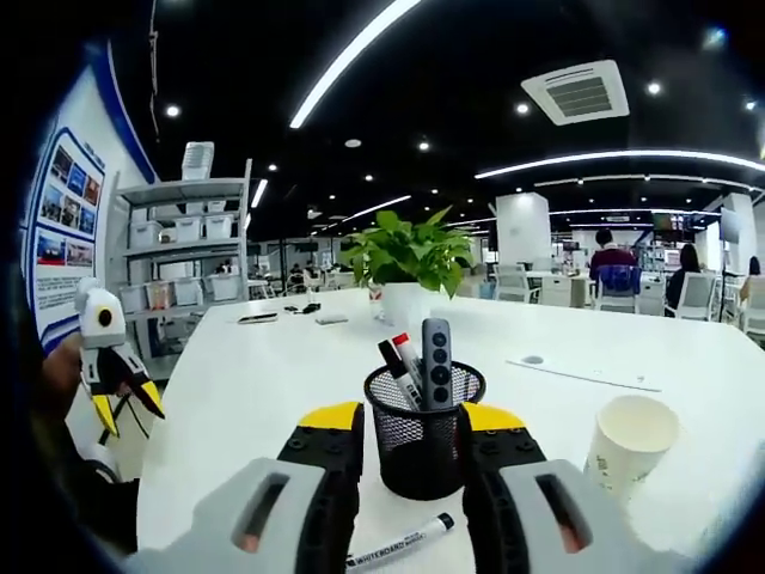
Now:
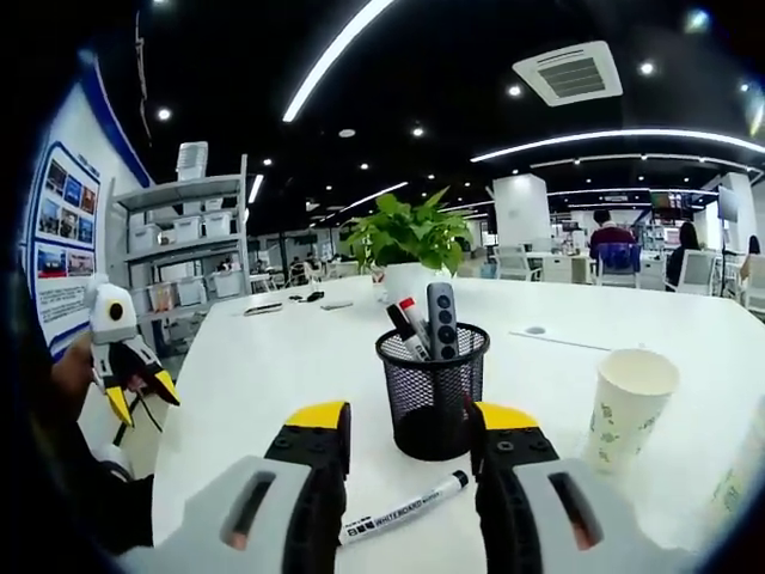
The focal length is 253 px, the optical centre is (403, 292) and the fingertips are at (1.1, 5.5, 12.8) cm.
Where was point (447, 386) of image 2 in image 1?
[438, 430]
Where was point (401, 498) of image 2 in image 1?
[384, 537]
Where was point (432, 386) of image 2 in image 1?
[421, 429]
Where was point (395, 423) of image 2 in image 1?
[381, 459]
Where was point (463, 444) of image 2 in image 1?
[452, 483]
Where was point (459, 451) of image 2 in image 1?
[448, 490]
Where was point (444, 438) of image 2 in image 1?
[433, 476]
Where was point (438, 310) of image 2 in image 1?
[432, 348]
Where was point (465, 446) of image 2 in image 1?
[455, 485]
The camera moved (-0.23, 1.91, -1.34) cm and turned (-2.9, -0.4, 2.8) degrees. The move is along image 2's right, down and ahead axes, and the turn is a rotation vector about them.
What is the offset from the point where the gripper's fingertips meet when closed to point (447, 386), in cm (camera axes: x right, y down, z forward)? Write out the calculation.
Same point in image 1: (438, 430)
Lens distortion: too large to triangulate
Depth ≈ 16.1 cm
Right of the camera ≈ 3.0 cm
Down from the camera ≈ 6.4 cm
From the fingertips = (right, down, depth) - fingertips = (3.0, 6.4, 16.1) - (1.1, 5.5, 12.8) = (1.9, 0.9, 3.3) cm
Would the fingertips close on that exact spot? no
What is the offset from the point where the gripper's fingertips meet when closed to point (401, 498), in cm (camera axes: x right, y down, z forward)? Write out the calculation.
Same point in image 1: (384, 537)
Lens distortion: too large to triangulate
Depth ≈ 13.7 cm
Right of the camera ≈ -0.2 cm
Down from the camera ≈ 14.8 cm
From the fingertips = (right, down, depth) - fingertips = (-0.2, 14.8, 13.7) - (1.1, 5.5, 12.8) = (-1.3, 9.3, 0.9) cm
Would the fingertips close on that exact spot? no
